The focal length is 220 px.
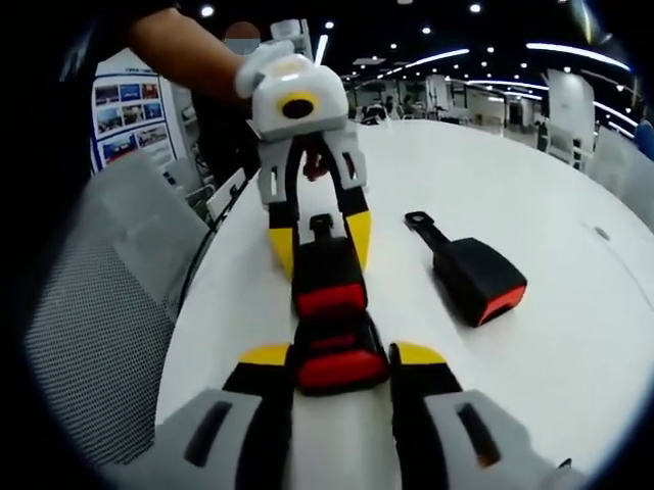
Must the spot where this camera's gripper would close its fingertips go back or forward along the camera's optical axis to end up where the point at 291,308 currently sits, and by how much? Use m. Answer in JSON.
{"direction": "forward", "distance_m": 0.038}

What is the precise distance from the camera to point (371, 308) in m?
0.152

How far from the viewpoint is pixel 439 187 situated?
30.4cm

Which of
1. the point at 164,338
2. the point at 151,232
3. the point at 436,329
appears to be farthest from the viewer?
the point at 151,232

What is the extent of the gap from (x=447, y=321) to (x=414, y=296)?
33mm

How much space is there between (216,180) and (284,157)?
1079 mm

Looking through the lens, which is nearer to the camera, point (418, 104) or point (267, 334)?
point (267, 334)

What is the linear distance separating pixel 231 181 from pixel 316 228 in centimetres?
61.4

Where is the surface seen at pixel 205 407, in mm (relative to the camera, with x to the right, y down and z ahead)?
(-39, 48, 44)

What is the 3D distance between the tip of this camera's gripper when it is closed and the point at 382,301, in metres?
0.050

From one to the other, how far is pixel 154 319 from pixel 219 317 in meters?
0.088

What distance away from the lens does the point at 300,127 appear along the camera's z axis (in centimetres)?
15.0

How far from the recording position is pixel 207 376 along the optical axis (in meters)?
0.119

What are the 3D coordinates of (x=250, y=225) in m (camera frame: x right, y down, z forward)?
(-0.121, -0.036, 0.294)

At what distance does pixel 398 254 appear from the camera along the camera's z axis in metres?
0.195

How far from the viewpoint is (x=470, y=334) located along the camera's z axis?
117 mm

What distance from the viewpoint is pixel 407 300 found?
152 millimetres

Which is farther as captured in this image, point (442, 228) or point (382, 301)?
point (442, 228)

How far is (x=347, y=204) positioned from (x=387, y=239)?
0.067m

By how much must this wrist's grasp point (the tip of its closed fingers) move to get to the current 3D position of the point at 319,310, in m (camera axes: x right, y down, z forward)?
(-0.014, -0.023, 0.010)

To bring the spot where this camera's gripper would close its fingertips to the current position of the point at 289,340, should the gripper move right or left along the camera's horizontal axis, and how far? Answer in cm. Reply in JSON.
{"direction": "left", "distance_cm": 3.5}

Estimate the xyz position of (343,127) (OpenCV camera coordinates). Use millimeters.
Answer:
(8, -107, 166)

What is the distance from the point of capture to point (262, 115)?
12.9 centimetres

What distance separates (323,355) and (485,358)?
104 mm

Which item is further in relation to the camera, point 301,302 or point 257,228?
point 257,228

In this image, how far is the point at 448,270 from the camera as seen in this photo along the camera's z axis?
144 millimetres

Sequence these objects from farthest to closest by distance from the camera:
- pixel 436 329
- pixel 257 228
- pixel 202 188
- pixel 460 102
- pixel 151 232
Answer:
1. pixel 460 102
2. pixel 202 188
3. pixel 257 228
4. pixel 151 232
5. pixel 436 329
